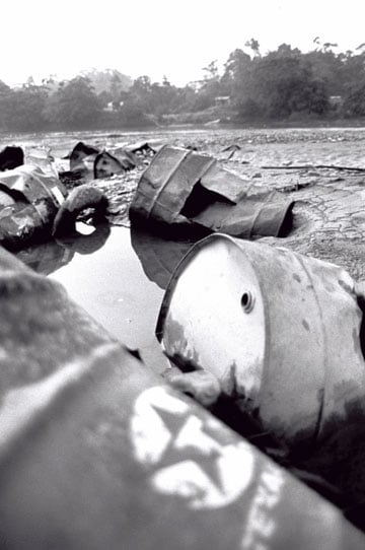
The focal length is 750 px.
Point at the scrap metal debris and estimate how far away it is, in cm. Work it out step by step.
Location: (207, 197)
Endpoints: (140, 181), (290, 217)
Size in pixels = sqrt((290 - 140)^2 + (217 - 181)^2) = 154 px
Real size ≈ 82.0 cm
Depth = focal length * real size / size in pixels = 750 * 82.0 / 154 = 399.4 cm
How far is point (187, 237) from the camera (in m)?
4.11
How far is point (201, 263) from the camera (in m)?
2.49
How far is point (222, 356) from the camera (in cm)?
234.5
